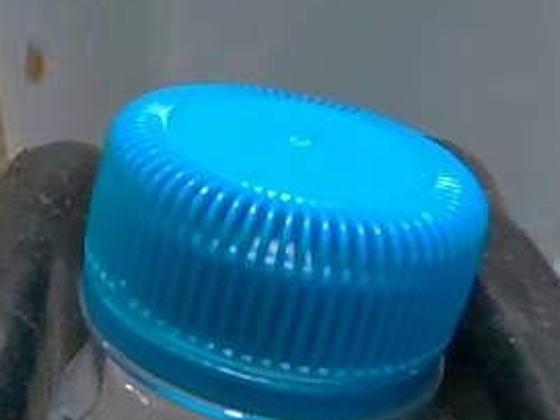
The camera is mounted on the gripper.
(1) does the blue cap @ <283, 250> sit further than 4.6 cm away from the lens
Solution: yes
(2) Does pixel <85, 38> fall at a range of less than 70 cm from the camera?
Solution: yes
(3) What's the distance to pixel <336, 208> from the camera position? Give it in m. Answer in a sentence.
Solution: Pixel <336, 208> is at a depth of 0.062 m.
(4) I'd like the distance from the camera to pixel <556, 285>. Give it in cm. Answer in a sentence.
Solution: The camera is separated from pixel <556, 285> by 7.4 cm.
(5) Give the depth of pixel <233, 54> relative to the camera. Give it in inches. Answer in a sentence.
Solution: Pixel <233, 54> sits 13.4 in from the camera.
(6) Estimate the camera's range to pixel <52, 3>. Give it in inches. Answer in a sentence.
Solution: The depth of pixel <52, 3> is 12.1 in.
